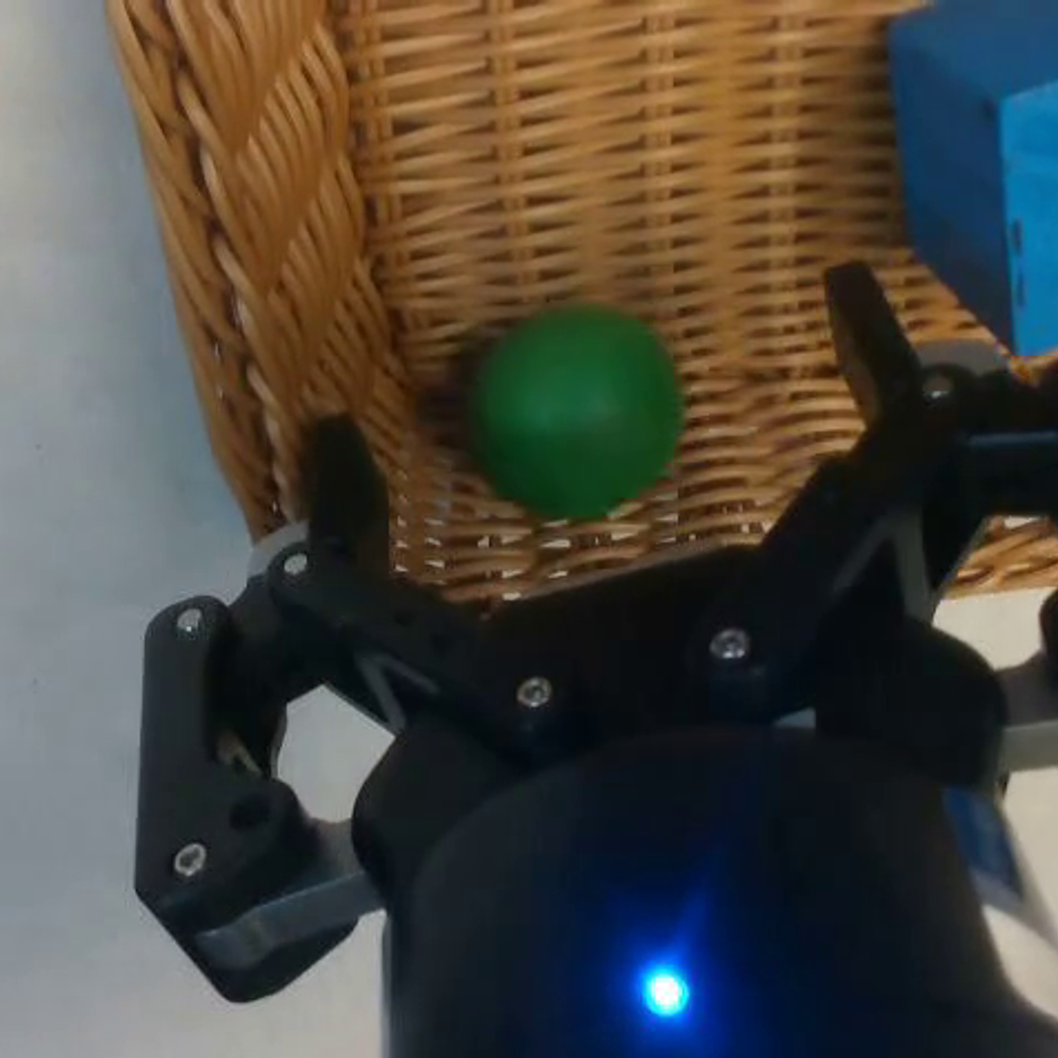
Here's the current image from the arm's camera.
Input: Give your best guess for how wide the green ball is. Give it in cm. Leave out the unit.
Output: 4.4
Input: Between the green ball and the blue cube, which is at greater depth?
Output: green ball
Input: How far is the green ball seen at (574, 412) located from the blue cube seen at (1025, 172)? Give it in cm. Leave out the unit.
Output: 8.7
